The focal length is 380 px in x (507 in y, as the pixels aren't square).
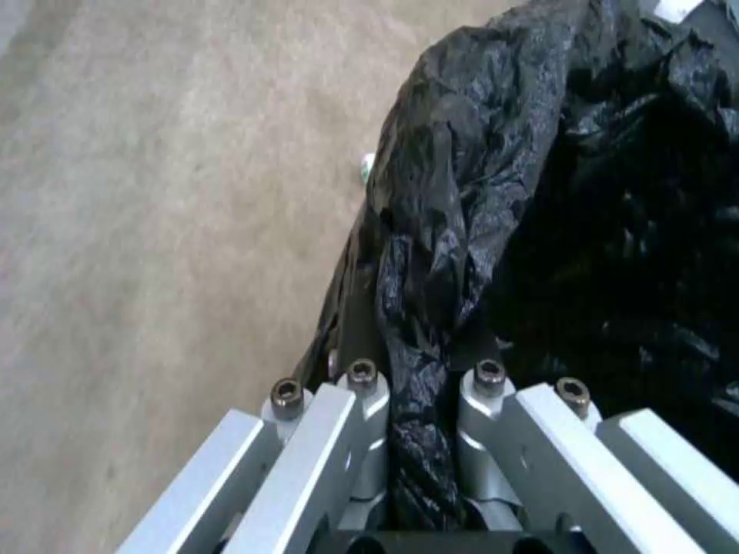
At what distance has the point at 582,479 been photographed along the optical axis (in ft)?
0.22

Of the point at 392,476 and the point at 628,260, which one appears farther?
the point at 628,260

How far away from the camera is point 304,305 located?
487 millimetres

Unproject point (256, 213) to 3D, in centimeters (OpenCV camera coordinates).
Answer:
(-15.4, -6.9, 50.9)

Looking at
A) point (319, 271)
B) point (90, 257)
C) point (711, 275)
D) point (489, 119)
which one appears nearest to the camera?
point (489, 119)

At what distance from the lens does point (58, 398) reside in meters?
0.35

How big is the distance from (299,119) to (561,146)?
1.650 ft

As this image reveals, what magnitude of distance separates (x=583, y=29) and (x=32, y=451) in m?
0.47

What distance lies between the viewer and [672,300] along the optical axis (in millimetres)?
197

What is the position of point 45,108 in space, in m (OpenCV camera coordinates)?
(-0.387, -0.155, 0.445)

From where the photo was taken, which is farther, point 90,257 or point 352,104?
point 352,104

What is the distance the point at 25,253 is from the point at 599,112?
0.51m

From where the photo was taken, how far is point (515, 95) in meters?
0.13

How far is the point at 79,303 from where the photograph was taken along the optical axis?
0.39 meters

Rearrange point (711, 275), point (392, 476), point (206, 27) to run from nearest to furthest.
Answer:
1. point (392, 476)
2. point (711, 275)
3. point (206, 27)

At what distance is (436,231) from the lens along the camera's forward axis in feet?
0.35

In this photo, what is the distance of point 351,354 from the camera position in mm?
107

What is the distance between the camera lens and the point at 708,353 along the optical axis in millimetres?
193

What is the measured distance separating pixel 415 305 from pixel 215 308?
389 mm

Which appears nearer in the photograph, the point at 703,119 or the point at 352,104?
the point at 703,119

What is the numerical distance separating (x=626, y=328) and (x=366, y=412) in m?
0.19

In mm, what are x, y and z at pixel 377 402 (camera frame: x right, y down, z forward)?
(2, 23, 95)

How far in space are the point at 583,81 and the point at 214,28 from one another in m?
0.61
